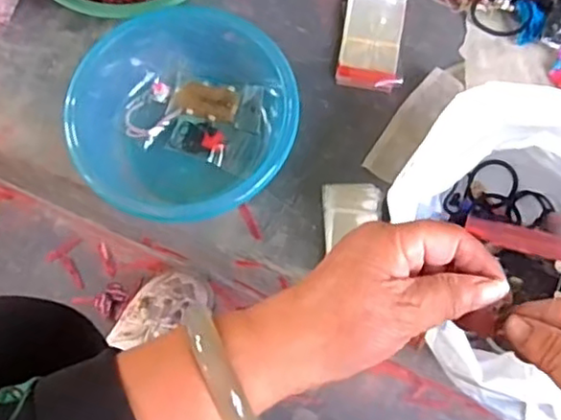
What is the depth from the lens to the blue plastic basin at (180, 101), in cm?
67.3
